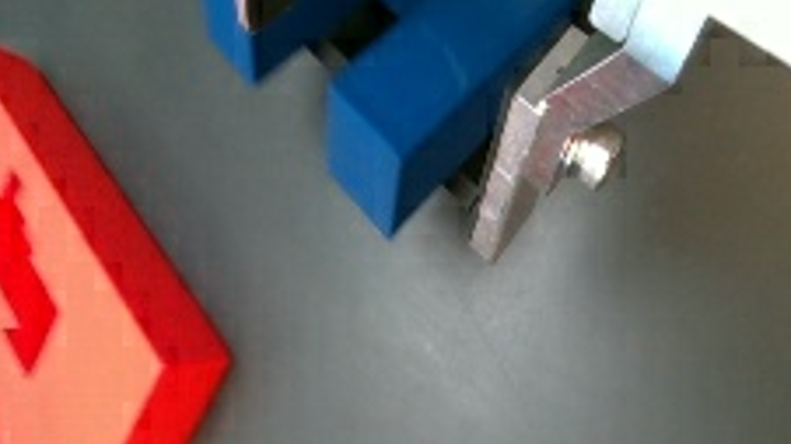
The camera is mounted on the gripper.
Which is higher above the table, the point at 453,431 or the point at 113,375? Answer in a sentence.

The point at 113,375 is higher.

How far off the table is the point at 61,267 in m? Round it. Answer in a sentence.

It's 0.05 m up.

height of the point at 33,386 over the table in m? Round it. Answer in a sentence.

Its height is 0.05 m.

